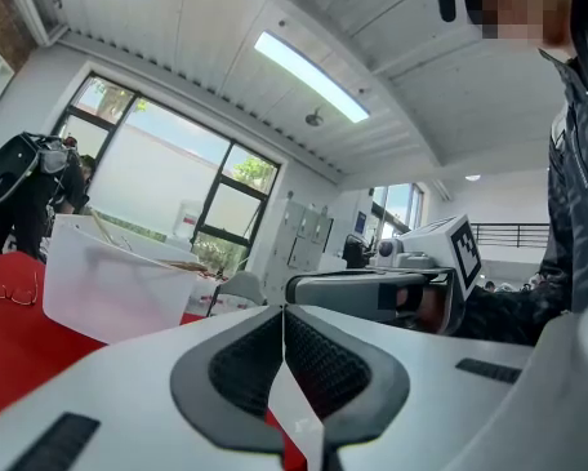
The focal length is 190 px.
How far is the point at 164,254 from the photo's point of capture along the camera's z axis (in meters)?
0.57

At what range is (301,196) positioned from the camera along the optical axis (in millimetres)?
3494

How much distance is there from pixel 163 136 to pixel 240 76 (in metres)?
1.55

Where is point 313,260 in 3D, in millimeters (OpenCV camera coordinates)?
(321, 399, 3159)

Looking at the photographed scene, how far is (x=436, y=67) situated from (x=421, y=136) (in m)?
0.79

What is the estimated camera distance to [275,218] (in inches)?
114.48

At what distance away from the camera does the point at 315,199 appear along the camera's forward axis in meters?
3.66

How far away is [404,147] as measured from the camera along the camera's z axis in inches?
94.96

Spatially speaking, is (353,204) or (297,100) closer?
(297,100)

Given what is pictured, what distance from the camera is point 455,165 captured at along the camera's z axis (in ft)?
6.54

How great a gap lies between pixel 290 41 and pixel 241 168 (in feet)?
7.05

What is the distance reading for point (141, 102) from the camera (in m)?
2.09

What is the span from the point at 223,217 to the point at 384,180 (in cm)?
274.5

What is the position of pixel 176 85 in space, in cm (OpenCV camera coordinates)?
(-167.8, -207.1, 198.8)

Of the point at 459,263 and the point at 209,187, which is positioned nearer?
the point at 459,263

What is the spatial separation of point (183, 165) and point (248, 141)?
1.12 meters

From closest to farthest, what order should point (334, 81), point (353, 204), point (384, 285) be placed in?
point (384, 285), point (334, 81), point (353, 204)

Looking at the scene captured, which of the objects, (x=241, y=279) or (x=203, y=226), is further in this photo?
(x=203, y=226)

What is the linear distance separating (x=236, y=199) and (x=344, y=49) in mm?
2670

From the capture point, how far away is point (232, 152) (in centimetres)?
301.5

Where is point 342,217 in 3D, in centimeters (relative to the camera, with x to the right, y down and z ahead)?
(102.7, -37.0, 407.1)

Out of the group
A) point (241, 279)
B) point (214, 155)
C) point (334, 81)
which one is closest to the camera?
point (334, 81)

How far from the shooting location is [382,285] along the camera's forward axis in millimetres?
138
